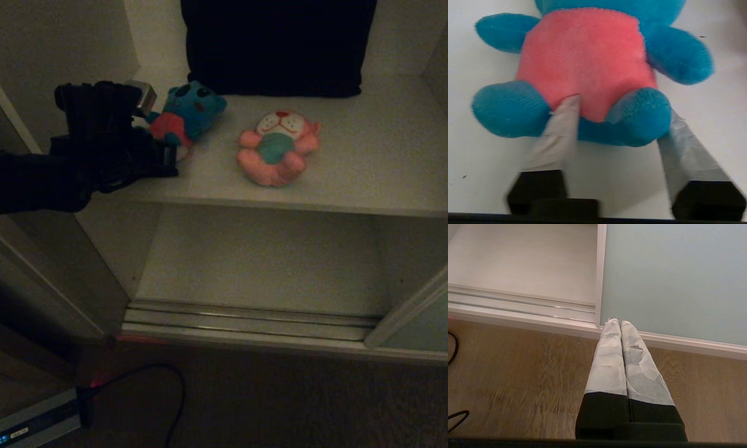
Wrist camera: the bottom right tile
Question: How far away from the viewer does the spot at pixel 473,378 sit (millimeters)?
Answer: 686

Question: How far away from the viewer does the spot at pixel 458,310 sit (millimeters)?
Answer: 733

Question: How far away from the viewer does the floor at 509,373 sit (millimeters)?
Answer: 700

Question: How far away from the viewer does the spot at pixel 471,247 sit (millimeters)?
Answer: 836

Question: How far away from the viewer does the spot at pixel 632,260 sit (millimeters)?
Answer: 424

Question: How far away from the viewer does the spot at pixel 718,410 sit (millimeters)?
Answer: 673

